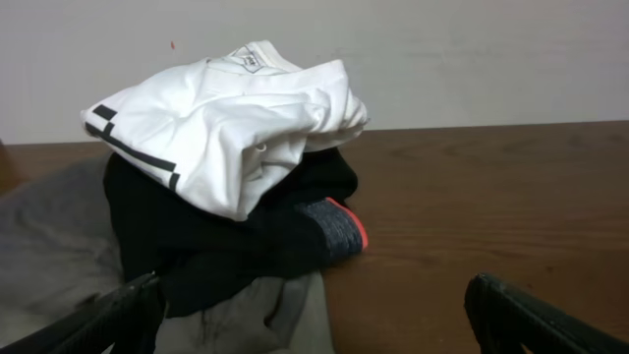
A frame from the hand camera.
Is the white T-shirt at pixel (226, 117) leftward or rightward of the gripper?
left

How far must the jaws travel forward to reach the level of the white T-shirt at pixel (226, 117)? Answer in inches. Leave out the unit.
5.7

